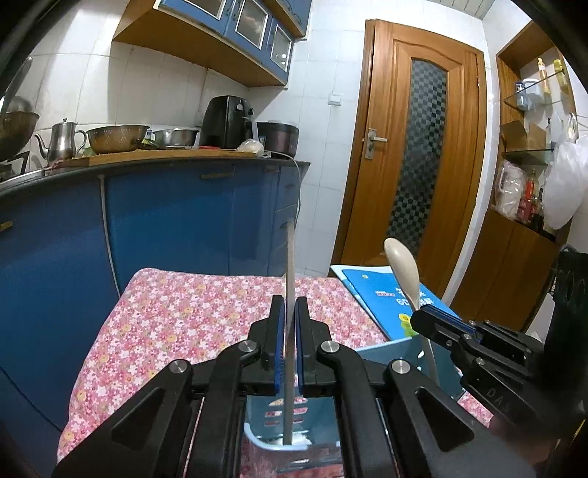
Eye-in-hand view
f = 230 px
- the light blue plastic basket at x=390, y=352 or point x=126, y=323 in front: the light blue plastic basket at x=390, y=352
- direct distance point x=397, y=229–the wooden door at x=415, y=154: 0.478 metres
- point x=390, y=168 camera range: 1.163 metres
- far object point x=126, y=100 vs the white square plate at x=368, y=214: can't see any white square plate
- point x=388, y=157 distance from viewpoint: 1.143 metres
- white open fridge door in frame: no
